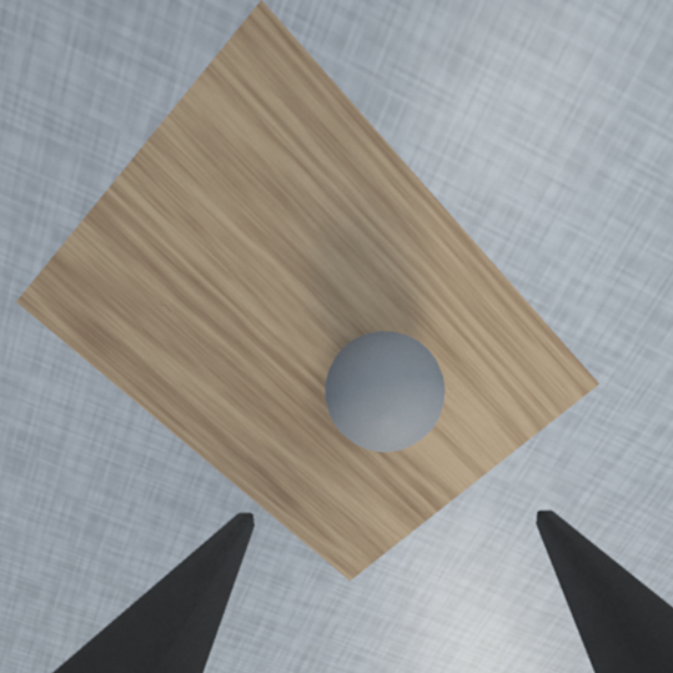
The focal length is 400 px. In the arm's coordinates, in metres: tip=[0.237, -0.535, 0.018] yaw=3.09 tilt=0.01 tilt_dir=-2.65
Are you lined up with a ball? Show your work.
Ball: at (385, 391)
Where the gripper would land: (390, 406)
Offset right in the picture ≈ -0.003 m
Offset up in the picture ≈ 0.007 m
Picture right, in the arm's axes = (cos(yaw), sin(yaw)) = (cos(3.09), sin(3.09)) = (-0.999, 0.052)
Picture up, in the arm's axes = (-sin(yaw), cos(yaw)) = (-0.052, -0.999)
Move = offset right * picture right + offset up * picture up = -0.003 * (-0.999, 0.052) + 0.007 * (-0.052, -0.999) = (0.003, -0.007) m
New position = tip + move = (0.237, -0.535) + (0.003, -0.007) = (0.240, -0.542) m
Distance to move = sqrt(0.003^2 + (-0.007)^2) = 0.008 m
Lined up (within 0.02 m)? 0.008 < 0.02, so yes
